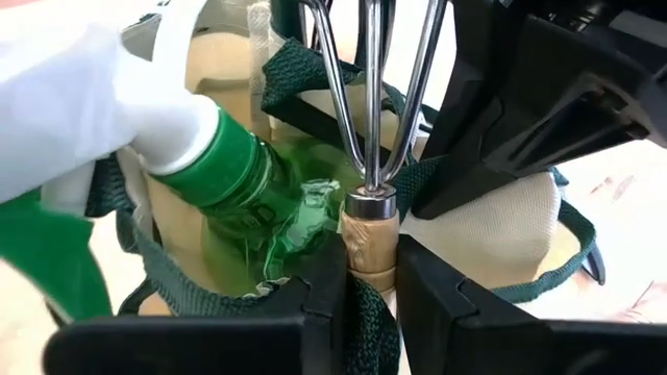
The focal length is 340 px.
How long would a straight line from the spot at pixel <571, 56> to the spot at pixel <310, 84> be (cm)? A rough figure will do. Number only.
8
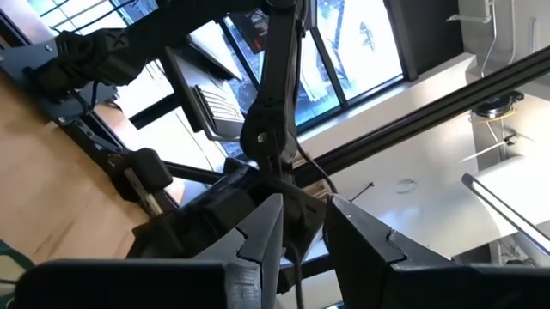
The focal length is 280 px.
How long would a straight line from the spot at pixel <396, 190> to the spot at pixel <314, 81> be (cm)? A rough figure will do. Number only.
162
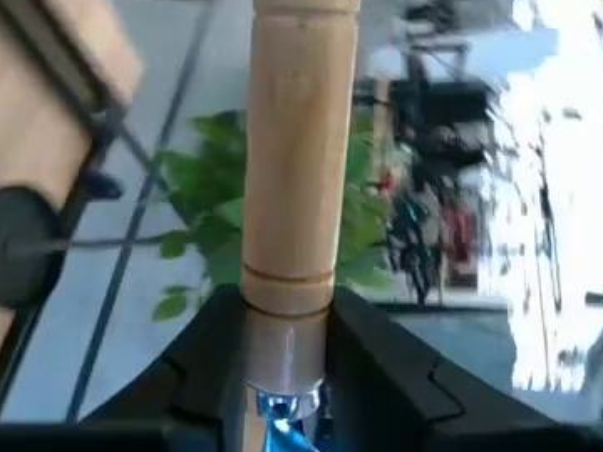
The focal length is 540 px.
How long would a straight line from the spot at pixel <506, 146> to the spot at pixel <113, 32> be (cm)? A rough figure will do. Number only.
359
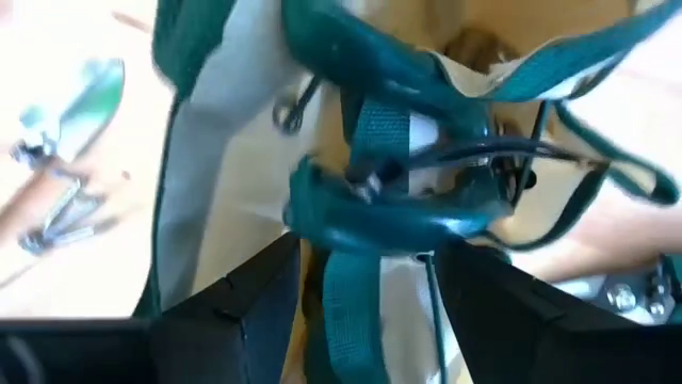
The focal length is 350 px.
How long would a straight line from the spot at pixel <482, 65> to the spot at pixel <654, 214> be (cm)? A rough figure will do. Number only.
13
